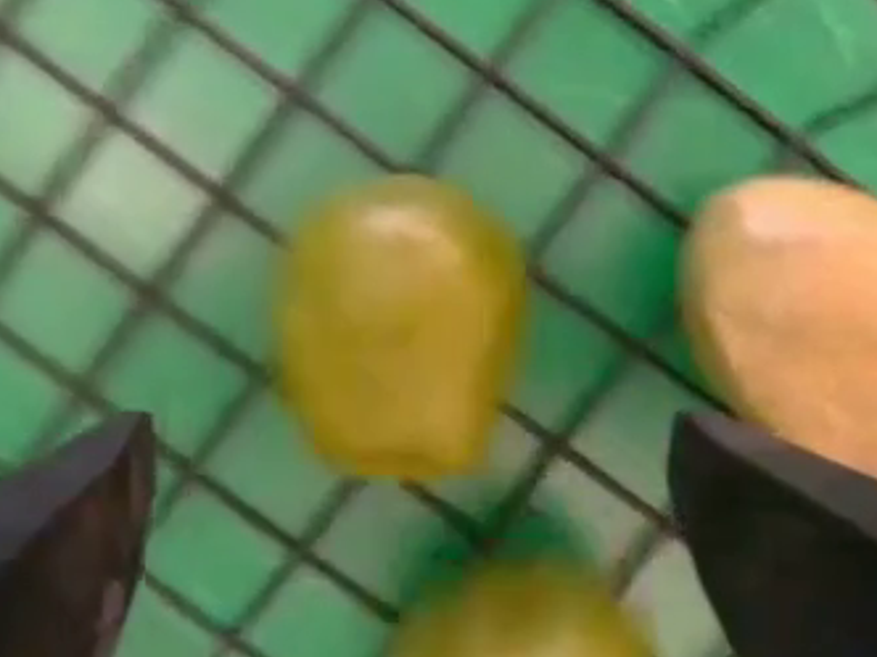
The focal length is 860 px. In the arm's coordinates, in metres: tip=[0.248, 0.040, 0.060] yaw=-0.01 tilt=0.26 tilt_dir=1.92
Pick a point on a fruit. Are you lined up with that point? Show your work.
Fruit: at (846, 352)
Going straight down, the gripper lands at: (437, 372)
Gap right in the image ≈ 0.064 m
Gap up in the image ≈ 0.011 m
Image right, in the arm's axes = (cos(yaw), sin(yaw)) = (cos(-0.01), sin(-0.01)) = (1.000, -0.010)
Image up, in the arm's axes = (-sin(yaw), cos(yaw)) = (0.010, 1.000)
Move = gap right × image right + gap up × image up = 0.064 × (1.000, -0.010) + 0.011 × (0.010, 1.000) = (0.064, 0.010) m
Target = tip + move = (0.248, 0.040) + (0.064, 0.010) = (0.312, 0.050) m
Distance to move = √(0.064² + 0.010²) = 0.065 m
Lined up (within 0.02 m)? 0.065 ≥ 0.02, so no
